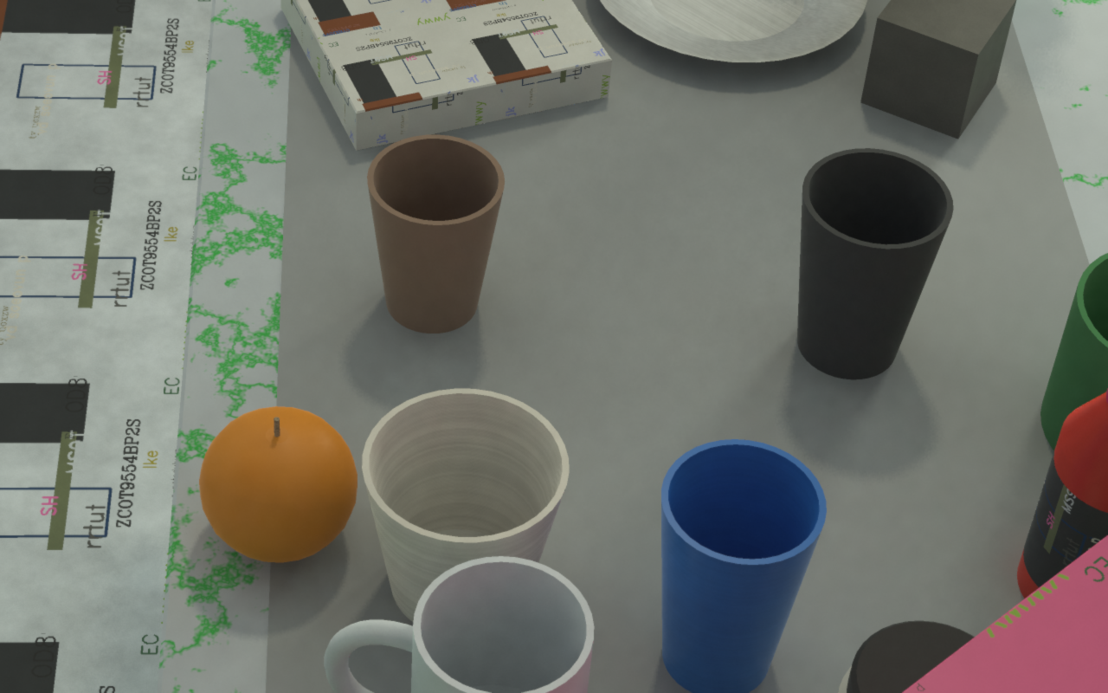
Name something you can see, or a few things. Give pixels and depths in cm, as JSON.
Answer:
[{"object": "block", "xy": [937, 60], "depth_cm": 127.1}]

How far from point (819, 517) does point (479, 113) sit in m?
0.404

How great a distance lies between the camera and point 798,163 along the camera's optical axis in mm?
1274

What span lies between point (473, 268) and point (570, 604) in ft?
0.793

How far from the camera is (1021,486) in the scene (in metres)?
1.115

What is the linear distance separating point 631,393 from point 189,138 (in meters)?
1.204

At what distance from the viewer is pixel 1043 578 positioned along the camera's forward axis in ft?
3.431

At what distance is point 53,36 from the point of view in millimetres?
2357

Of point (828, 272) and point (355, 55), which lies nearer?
point (828, 272)

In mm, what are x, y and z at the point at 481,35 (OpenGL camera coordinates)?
(-40, 172, -1293)

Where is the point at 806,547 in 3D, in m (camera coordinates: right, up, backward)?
(0.102, -0.081, -0.943)

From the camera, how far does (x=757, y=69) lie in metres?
1.331

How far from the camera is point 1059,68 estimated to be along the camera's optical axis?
135.0 cm

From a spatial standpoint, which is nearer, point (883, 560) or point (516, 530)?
point (516, 530)

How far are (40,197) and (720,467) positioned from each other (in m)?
1.332

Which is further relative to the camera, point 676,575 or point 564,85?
point 564,85

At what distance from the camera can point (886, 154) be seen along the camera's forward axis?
3.709 feet

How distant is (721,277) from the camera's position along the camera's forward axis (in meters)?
1.206
